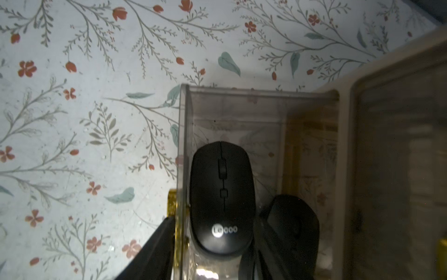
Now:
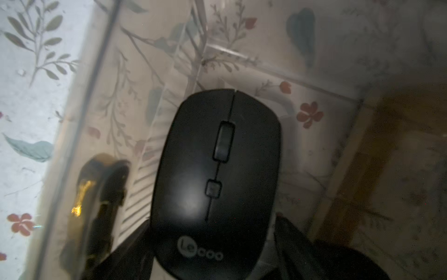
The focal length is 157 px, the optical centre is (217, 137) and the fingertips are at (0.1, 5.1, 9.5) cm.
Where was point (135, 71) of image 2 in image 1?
[160, 123]
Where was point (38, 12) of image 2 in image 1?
[103, 123]
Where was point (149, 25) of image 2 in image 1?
[157, 99]
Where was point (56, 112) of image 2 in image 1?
[128, 167]
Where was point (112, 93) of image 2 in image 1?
[151, 141]
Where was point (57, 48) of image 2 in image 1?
[117, 134]
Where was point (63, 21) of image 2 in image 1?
[116, 120]
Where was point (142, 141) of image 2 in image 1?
[177, 157]
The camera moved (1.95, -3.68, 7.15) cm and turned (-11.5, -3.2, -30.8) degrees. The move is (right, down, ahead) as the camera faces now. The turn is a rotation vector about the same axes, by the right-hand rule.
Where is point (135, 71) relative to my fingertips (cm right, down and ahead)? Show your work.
Same point in image 1: (160, 123)
Lens distortion: small
With the camera's turn undone = (160, 123) rotated by (11.5, 3.2, 30.8) degrees = (191, 66)
Parallax in x = 191 − 135 = 56 px
Pixels from centre = 191 − 217 = -26 px
Depth = (focal length × move right − pixels from centre × move ahead) ÷ parallax = (157 × 1.95 − (-26) × 7.15) ÷ 56 = (306.15 − (-185.9)) ÷ 56 = 492.05 ÷ 56 = 8.8 cm
Right of the camera ≈ -4.6 cm
Down from the camera ≈ -3.4 cm
Offset = (right, down, depth) − fingertips = (-4.6, -3.4, 8.8) − (0.1, 5.1, 9.5) = (-4.7, -8.5, -0.7) cm
Between the fingers? no
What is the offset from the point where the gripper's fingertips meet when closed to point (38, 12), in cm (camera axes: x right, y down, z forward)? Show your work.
Same point in image 1: (103, 123)
Lens distortion: small
With the camera's turn undone = (103, 123) rotated by (11.5, 3.2, 30.8) degrees = (140, 35)
Parallax in x = 140 − 38 = 102 px
Pixels from centre = 140 − 217 = -77 px
Depth = (focal length × move right − pixels from centre × move ahead) ÷ parallax = (157 × 1.95 − (-77) × 7.15) ÷ 102 = (306.15 − (-550.55)) ÷ 102 = 856.7 ÷ 102 = 8.4 cm
Right of the camera ≈ -9.6 cm
Down from the camera ≈ -6.3 cm
Offset = (right, down, depth) − fingertips = (-9.6, -6.3, 8.4) − (0.1, 5.1, 9.5) = (-9.7, -11.4, -1.1) cm
Between the fingers? no
